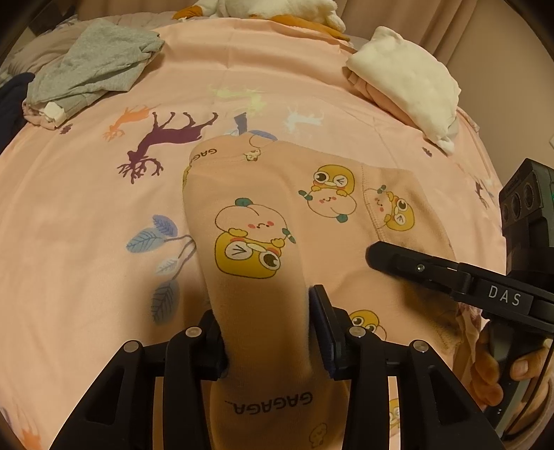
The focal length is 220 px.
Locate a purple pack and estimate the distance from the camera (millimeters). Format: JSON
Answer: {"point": null, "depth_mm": null}
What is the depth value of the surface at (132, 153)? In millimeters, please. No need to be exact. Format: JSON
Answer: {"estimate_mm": 169}
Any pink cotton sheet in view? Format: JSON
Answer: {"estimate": true}
